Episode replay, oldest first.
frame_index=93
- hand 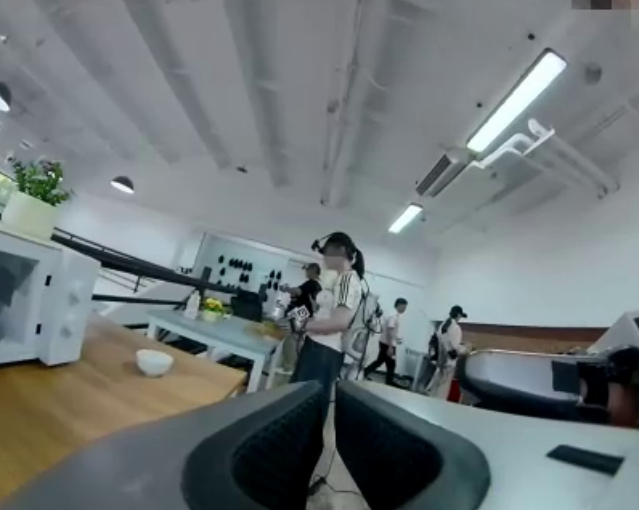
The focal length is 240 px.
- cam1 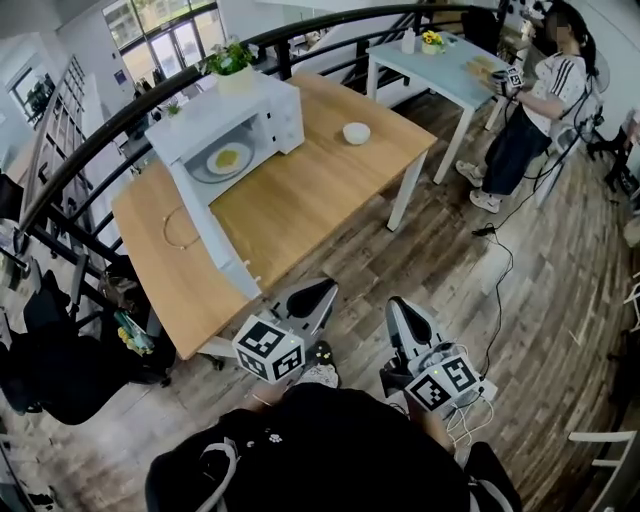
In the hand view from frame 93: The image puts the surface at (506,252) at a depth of 3.18 m.
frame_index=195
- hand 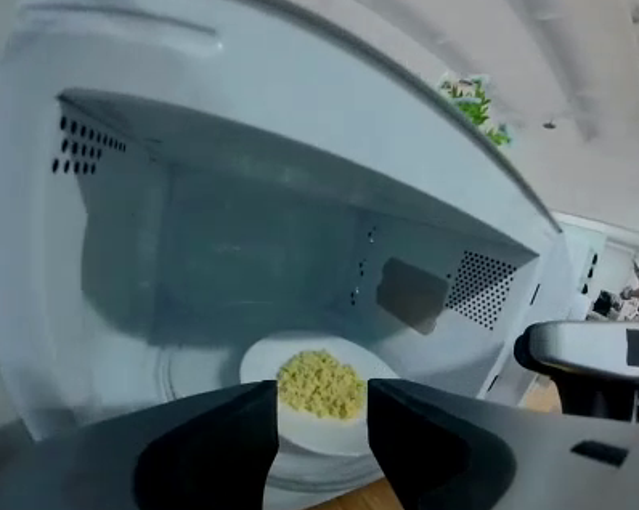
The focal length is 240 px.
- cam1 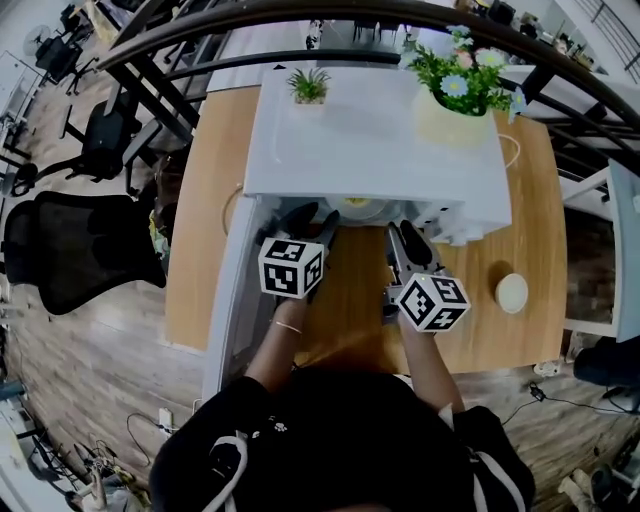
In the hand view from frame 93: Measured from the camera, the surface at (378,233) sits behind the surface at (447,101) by 3.09 m.
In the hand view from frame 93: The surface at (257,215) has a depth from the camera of 5.36 m.
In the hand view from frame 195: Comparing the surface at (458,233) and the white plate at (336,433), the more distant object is the surface at (458,233).
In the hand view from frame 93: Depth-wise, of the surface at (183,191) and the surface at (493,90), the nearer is the surface at (493,90).
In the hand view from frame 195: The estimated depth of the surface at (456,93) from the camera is 0.26 m.
